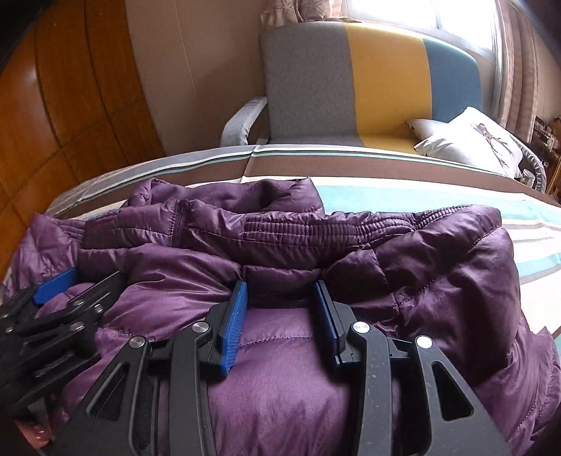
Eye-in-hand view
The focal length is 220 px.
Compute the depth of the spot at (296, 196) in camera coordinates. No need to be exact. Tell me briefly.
Approximately 15 centimeters.
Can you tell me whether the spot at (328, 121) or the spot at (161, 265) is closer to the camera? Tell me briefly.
That's the spot at (161, 265).
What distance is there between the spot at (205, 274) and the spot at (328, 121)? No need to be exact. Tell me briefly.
About 88 centimeters, straight-line.
